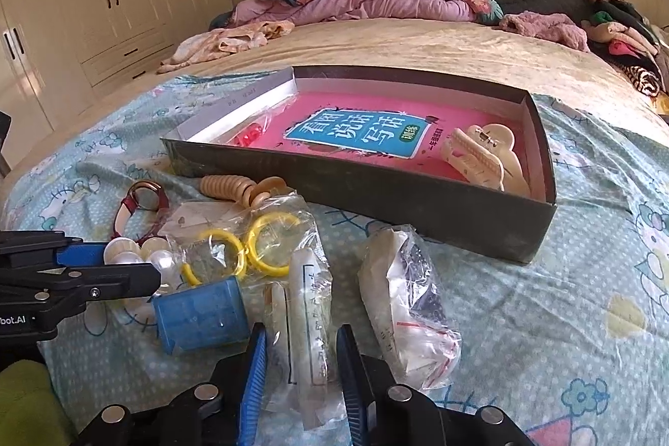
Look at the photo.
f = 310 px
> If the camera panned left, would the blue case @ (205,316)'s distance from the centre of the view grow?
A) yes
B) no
B) no
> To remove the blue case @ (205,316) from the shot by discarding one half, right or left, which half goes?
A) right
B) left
B) left
